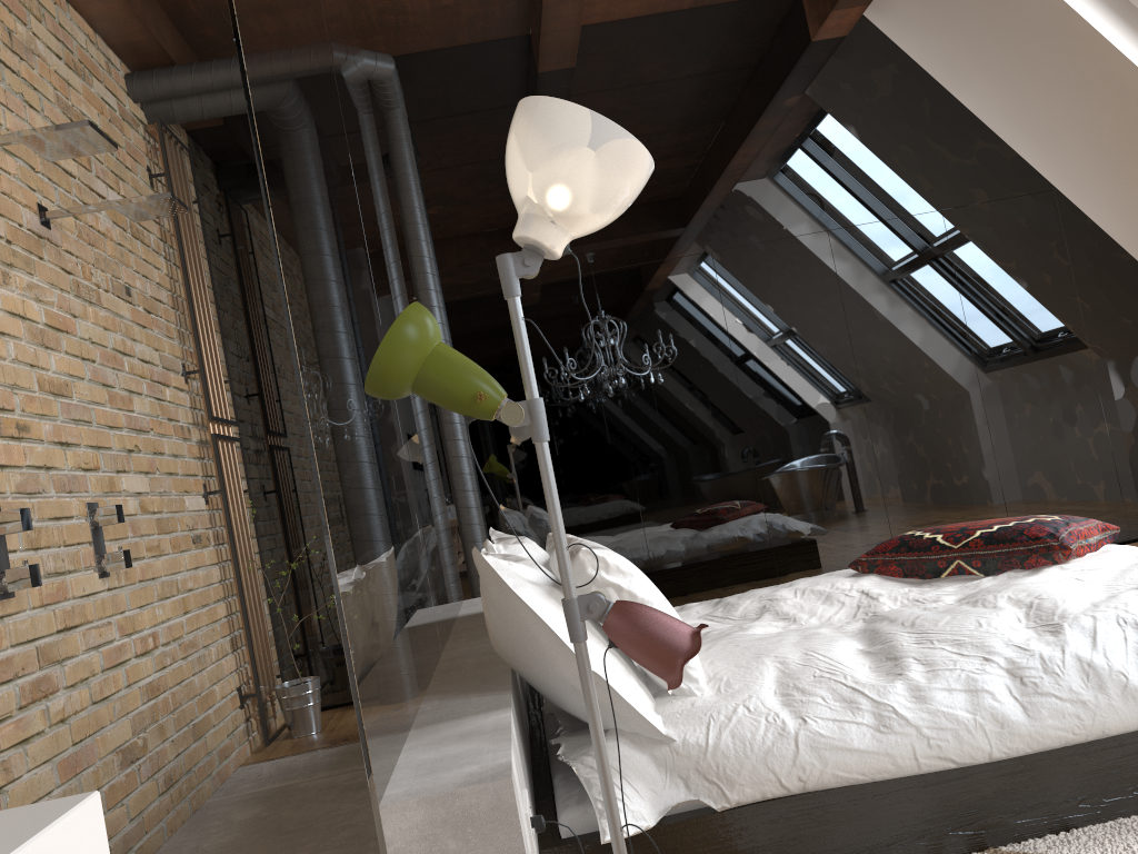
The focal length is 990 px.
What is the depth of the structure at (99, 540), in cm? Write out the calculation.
Edges: (95, 502), (107, 577)
Actual span ≈ 24.8 cm
Span in pixels = √((107 - 95)² + (577 - 502)²) = 76 px
Distance = focal length · actual span / span in pixels = 990 · 24.8 / 76 = 323.1 cm
